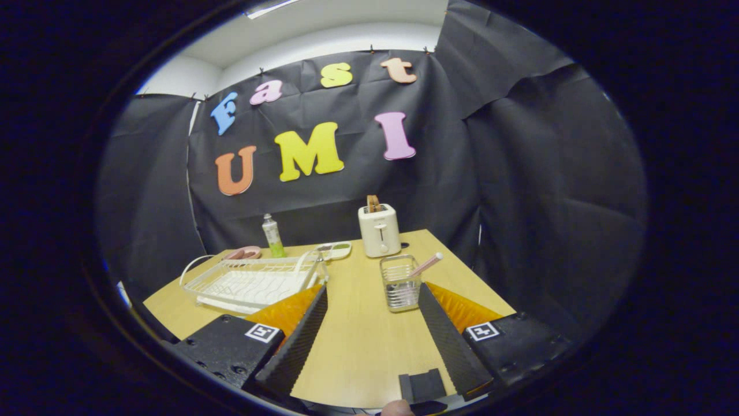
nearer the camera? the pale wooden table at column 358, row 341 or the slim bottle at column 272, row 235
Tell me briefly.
The pale wooden table, I think.

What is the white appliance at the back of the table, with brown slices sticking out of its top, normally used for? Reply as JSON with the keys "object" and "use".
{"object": "toaster", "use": "toasting slices of bread"}

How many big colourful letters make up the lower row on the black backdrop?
Three letters

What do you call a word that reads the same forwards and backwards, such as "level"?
A palindrome

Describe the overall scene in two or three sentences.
A two-jawed gripper reaches over a pale wooden table holding a white toaster, a bottle, a wire dish rack and a small wire basket. Behind the table, black fabric hangs as a backdrop with large colourful letters on it. The view is through a round fisheye lens with dark edges.

